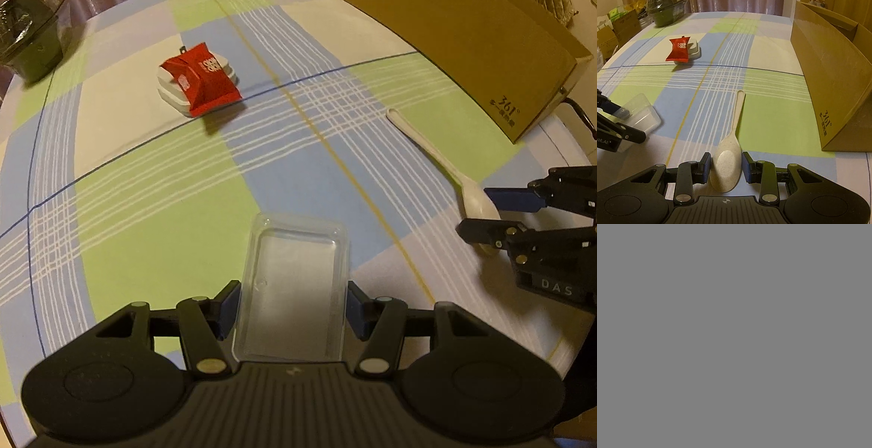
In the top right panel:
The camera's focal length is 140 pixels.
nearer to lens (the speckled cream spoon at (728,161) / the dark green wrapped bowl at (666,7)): speckled cream spoon
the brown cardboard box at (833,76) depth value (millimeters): 153
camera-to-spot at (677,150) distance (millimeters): 175
